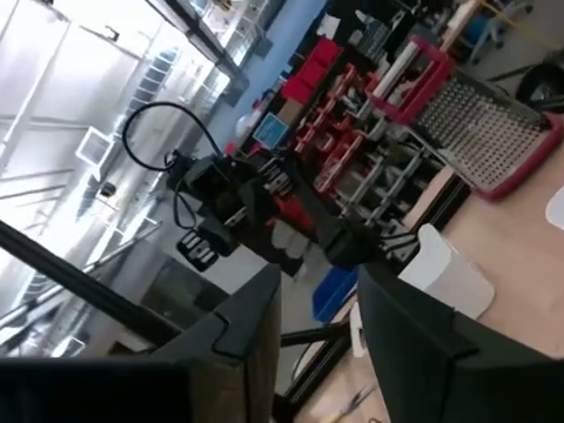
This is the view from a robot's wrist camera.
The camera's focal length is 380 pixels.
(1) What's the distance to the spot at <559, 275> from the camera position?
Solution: approximately 40 centimetres
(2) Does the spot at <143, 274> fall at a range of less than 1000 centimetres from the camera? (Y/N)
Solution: Y
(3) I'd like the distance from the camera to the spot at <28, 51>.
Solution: approximately 270 centimetres
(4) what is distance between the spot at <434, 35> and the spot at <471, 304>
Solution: approximately 201 centimetres
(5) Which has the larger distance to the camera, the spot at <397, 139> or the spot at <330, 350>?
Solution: the spot at <397, 139>
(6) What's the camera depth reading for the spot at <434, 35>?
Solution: approximately 207 centimetres
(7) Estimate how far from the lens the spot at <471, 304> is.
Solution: approximately 47 centimetres
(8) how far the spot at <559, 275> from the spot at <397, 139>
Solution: approximately 196 centimetres
